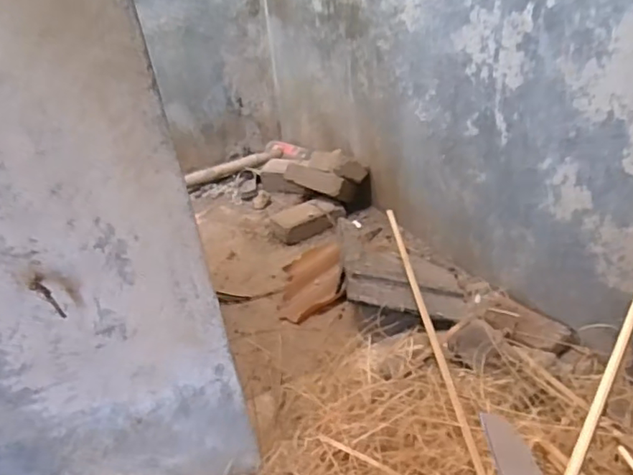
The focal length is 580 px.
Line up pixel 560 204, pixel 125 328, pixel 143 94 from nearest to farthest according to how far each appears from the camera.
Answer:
pixel 143 94 < pixel 125 328 < pixel 560 204

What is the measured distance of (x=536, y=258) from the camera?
1.240 metres

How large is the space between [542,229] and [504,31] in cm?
39.4

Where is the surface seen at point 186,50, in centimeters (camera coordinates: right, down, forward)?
(-41.5, -58.9, 188.7)

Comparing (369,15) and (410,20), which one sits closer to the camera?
(410,20)

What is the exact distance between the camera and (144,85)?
600 millimetres

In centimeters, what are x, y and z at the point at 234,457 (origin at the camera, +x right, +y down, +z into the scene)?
(-13.1, 35.2, 89.0)

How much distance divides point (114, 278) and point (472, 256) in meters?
0.952

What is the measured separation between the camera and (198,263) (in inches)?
28.43

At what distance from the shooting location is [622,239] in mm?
1019

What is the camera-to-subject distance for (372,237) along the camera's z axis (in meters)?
1.615

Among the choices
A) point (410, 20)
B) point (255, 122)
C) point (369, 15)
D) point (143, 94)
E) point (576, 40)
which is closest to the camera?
point (143, 94)

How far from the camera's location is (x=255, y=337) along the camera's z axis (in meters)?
1.324

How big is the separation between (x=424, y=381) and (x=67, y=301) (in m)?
0.652

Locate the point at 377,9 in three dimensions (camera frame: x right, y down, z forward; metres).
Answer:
(0.148, -0.553, 1.463)

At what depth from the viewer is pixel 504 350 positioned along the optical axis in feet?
3.661

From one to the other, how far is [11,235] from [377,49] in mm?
1125

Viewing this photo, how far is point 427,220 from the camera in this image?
1.531 meters

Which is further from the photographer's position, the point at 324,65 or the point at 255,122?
the point at 255,122

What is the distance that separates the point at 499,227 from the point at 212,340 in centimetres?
76.2

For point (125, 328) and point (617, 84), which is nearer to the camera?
point (125, 328)

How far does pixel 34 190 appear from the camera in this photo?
1.937 ft

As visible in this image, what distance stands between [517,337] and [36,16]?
40.15 inches
